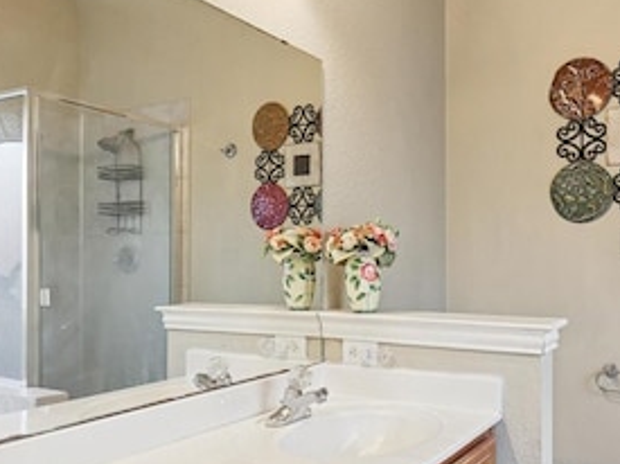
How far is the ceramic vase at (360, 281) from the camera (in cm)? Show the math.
Opposite edges: (362, 257), (362, 313)
Physical size ~ 16.4 cm
Apparent size = 313 - 257 = 56 px
Focal length ~ 650 px
Depth = focal length * physical size / apparent size = 650 * 16.4 / 56 = 190.4 cm
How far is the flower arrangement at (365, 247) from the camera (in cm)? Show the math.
Opposite edges: (325, 241), (397, 246)
Physical size ~ 21.6 cm
Apparent size = sqrt((397 - 325)**2 + (246 - 241)**2) = 72 px
Depth = focal length * physical size / apparent size = 650 * 21.6 / 72 = 195.0 cm
